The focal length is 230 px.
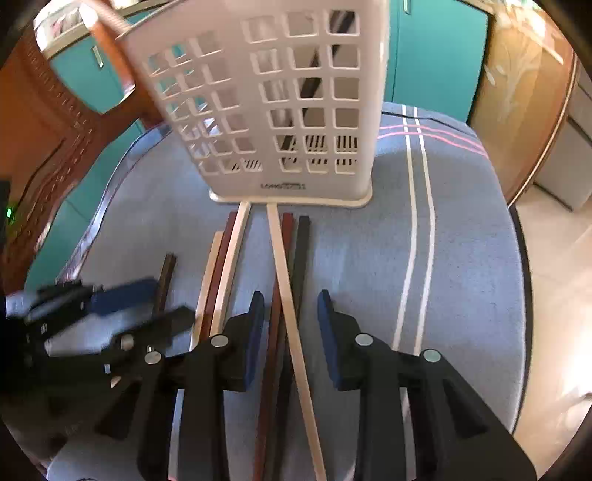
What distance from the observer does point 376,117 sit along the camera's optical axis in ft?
0.300

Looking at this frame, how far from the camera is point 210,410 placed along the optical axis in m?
0.044

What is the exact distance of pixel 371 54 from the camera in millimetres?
64

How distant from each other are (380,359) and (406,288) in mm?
63

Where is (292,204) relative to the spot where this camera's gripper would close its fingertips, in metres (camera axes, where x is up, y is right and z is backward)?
(0.061, -0.001, -0.021)

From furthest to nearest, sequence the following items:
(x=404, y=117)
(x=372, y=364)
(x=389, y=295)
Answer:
(x=404, y=117)
(x=389, y=295)
(x=372, y=364)

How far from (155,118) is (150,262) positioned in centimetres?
19.5

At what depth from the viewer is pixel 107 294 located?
3.66 inches

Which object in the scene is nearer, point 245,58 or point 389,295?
point 245,58

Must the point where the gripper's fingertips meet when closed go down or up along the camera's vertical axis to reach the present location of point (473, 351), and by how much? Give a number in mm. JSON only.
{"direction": "down", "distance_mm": 26}

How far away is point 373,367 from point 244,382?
0.041 m

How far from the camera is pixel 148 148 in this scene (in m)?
0.219

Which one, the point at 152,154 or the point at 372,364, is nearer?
the point at 372,364

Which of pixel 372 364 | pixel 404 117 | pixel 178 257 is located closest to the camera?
pixel 372 364

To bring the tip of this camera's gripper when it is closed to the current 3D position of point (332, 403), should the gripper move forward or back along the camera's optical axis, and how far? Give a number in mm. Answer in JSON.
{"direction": "back", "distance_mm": 41}

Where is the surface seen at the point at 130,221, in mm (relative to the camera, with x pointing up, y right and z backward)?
(17, -143, -162)

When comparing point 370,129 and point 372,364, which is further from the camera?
point 370,129

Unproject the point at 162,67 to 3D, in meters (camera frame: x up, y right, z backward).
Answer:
(0.084, -0.063, -0.072)

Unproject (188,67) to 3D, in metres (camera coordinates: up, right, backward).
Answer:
(0.081, -0.049, -0.075)

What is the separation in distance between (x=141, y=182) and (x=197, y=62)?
155 millimetres

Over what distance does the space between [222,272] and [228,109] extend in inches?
3.52

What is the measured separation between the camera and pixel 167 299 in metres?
0.123

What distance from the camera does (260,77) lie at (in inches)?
3.18

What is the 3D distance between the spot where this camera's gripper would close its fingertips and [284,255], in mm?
29

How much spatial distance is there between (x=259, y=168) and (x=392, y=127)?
0.141 m

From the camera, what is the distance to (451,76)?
64.1 centimetres

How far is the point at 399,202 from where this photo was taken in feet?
0.468
